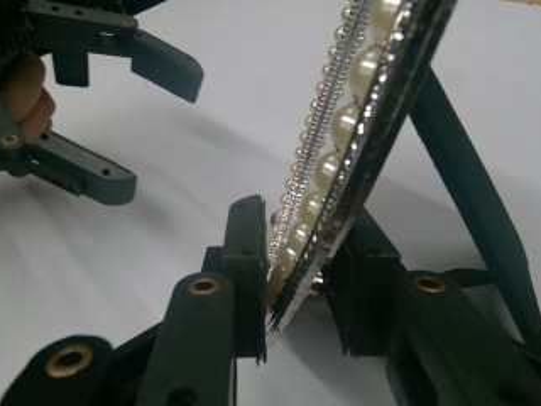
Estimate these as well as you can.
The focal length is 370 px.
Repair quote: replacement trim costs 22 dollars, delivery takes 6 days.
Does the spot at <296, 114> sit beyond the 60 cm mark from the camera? No
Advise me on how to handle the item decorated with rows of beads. Hold it gently by its plain edges so the decorative beads don't get scraped or pulled off.
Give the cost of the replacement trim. 22 dollars
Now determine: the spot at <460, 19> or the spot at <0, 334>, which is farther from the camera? spot at <460, 19>
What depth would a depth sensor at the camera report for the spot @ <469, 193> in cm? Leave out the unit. 9.4
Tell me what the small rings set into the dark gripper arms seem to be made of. They seem to be made of a brass-coloured metal.
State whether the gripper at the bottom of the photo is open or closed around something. It is partly open, with its jaws on either side of the decorated item.
